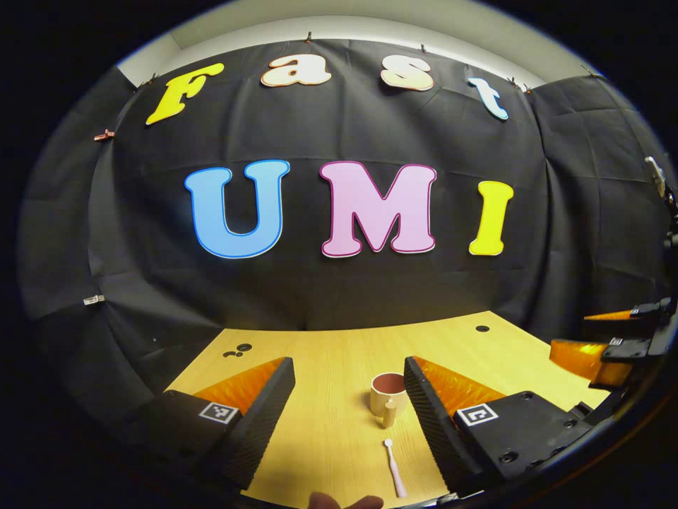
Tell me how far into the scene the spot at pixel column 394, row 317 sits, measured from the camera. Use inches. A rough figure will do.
30 inches, roughly.

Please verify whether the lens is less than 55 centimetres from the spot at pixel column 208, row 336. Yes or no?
no

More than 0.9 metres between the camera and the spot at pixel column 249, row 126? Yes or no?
no

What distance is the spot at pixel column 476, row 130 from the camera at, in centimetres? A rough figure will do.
Depth: 59 centimetres.

